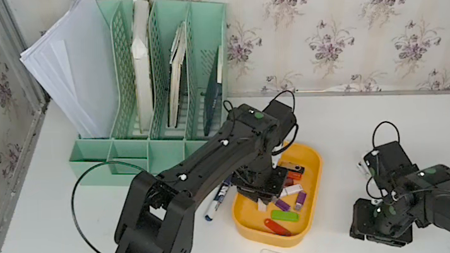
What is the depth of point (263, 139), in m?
0.735
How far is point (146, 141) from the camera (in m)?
1.019
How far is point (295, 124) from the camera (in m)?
0.865
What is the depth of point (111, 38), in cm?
101.4
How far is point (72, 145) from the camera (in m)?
1.011
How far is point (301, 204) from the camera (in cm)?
101.6
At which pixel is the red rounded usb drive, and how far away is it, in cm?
(269, 223), 98.4 cm
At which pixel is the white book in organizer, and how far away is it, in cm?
(142, 44), 94.5 cm
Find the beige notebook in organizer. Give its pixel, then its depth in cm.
(179, 47), 103.0 cm
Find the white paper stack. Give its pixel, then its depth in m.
(75, 60), 0.965 m
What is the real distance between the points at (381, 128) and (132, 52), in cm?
51.7
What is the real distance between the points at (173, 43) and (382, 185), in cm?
56.3
